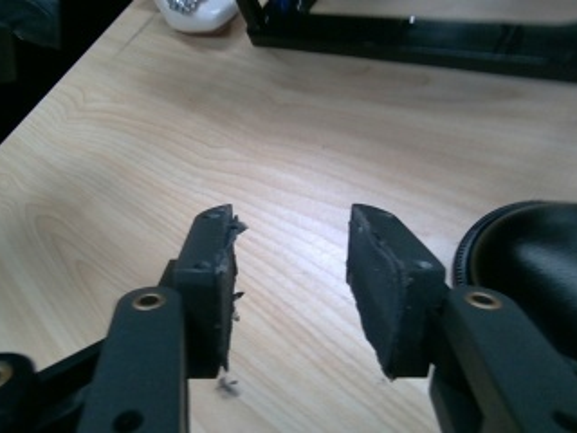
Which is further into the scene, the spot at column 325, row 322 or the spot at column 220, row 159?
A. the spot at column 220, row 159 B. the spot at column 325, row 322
A.

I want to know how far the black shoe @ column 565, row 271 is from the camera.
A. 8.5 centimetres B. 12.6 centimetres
B.

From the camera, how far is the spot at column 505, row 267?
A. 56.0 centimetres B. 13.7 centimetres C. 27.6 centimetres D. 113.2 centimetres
B.

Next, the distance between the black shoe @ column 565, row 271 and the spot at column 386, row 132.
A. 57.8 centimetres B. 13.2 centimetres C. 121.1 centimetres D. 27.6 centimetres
B.

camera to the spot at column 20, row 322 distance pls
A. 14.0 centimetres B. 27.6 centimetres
B.

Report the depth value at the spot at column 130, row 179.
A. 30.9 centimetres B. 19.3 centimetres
A.

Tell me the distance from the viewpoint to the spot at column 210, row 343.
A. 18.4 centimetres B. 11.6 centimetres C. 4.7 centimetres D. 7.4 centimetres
D.

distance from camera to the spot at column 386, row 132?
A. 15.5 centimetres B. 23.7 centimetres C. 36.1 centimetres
B.

